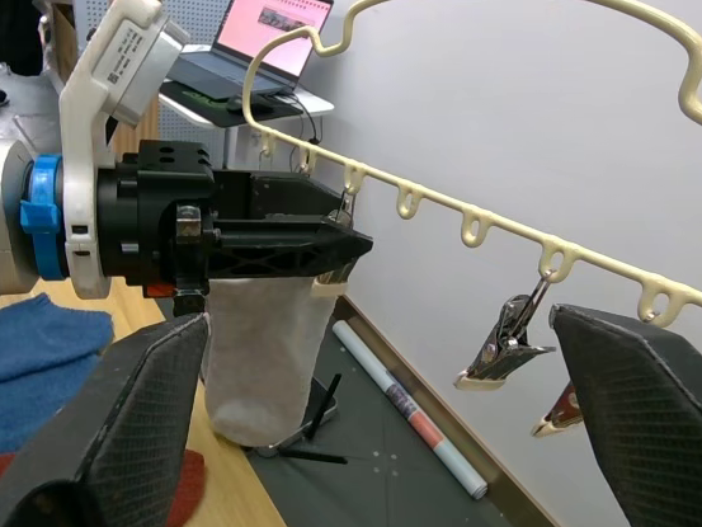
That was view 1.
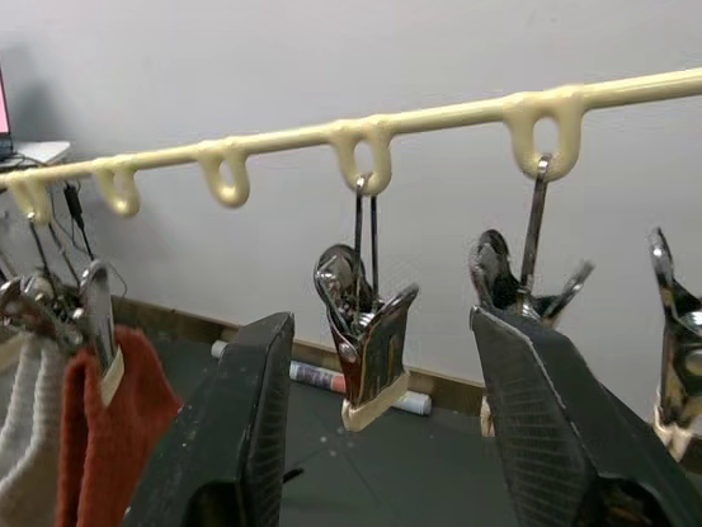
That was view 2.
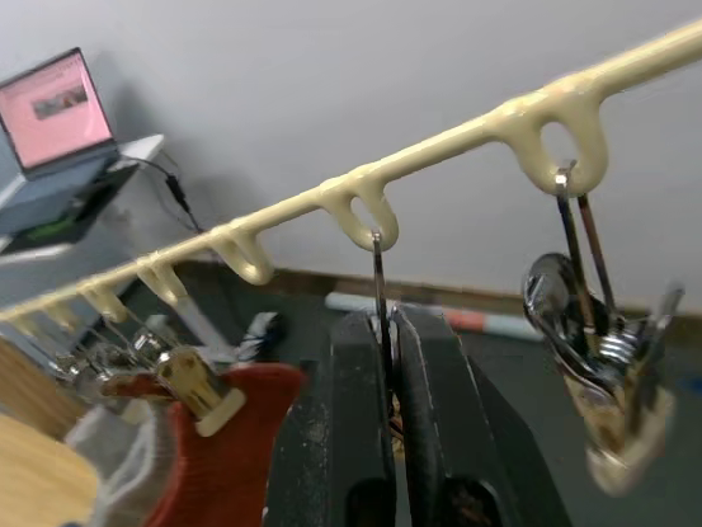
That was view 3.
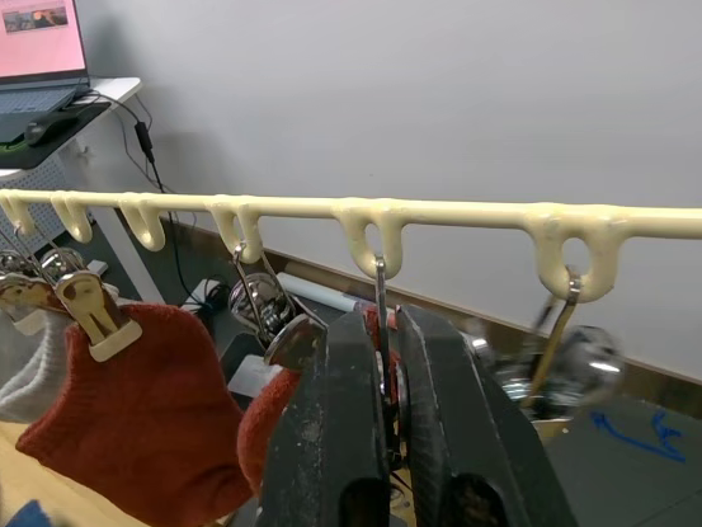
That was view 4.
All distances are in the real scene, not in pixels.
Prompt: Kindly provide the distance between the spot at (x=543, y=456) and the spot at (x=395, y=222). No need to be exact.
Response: It's about 50 mm.

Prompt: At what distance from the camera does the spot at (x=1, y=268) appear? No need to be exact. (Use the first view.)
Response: Close to 182 mm.

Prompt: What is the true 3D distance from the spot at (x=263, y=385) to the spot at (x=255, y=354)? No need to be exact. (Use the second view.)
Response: 7 mm

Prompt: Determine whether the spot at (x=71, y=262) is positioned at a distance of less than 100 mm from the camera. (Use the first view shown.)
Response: nope

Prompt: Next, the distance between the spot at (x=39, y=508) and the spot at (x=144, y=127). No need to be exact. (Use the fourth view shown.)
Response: About 858 mm.

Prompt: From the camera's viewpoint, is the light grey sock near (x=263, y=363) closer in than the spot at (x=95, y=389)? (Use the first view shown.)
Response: nope

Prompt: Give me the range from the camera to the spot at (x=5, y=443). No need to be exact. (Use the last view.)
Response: 374 mm from the camera.

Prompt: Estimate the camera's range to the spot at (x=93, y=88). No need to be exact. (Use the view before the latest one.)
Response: Approximately 1100 mm.

